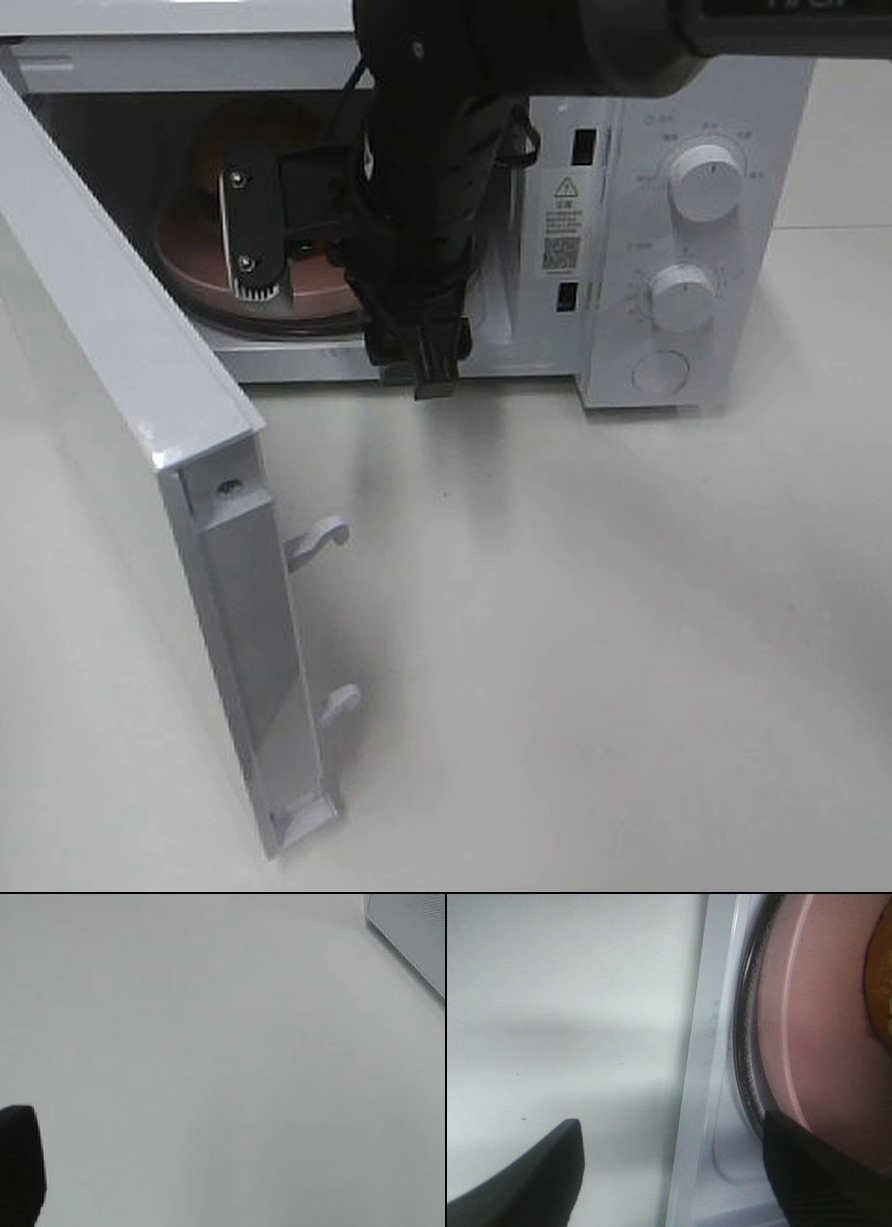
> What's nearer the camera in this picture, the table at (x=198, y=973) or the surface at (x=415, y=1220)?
It's the surface at (x=415, y=1220).
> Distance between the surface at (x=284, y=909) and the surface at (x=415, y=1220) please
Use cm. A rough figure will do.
It's about 29 centimeters.
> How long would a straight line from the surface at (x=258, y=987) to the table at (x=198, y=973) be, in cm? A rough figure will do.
The distance is about 5 centimeters.
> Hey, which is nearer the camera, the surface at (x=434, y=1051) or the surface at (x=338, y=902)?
The surface at (x=434, y=1051) is nearer the lens.
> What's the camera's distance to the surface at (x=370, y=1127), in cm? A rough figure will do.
38 centimeters.
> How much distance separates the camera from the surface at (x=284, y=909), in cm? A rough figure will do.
Its depth is about 51 centimeters.
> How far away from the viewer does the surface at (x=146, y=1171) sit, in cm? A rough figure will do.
The surface at (x=146, y=1171) sits about 36 centimeters away.
